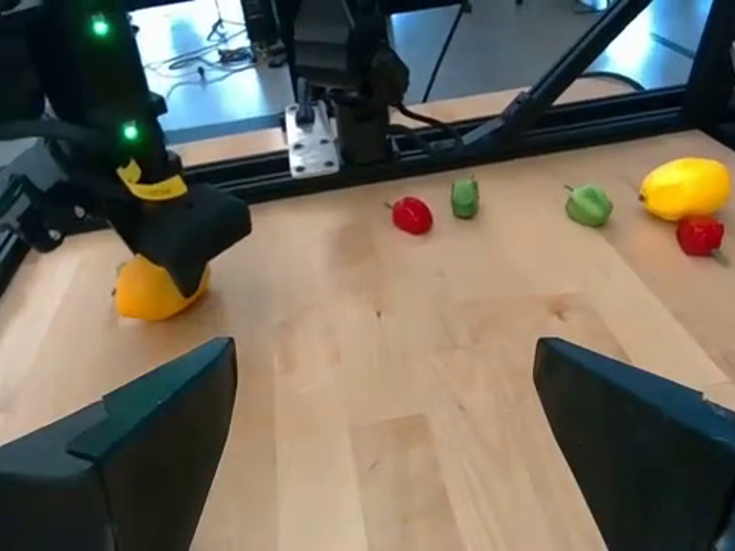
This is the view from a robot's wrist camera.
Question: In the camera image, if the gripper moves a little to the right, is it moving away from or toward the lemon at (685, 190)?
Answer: toward

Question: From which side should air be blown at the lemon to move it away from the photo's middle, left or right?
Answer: left

